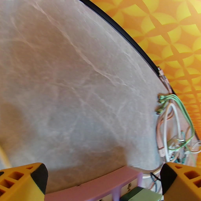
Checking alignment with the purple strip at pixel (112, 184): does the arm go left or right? right
